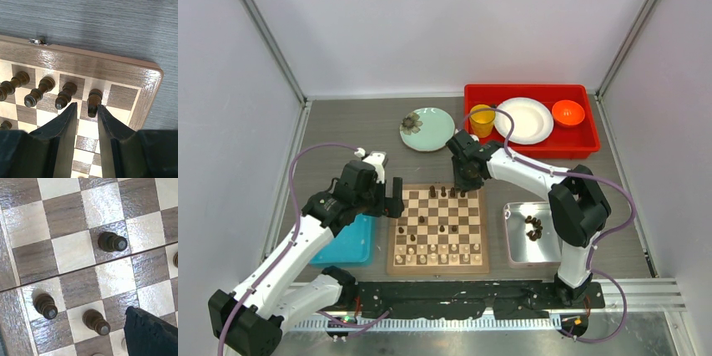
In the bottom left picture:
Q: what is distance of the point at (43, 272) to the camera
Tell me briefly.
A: Roughly 25.7 centimetres from the viewpoint.
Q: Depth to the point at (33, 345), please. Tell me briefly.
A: 26.4 centimetres.
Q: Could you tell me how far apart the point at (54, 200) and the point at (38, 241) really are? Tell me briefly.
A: Close to 3.2 centimetres.
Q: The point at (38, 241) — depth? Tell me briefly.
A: The point at (38, 241) sits about 25.2 centimetres away.
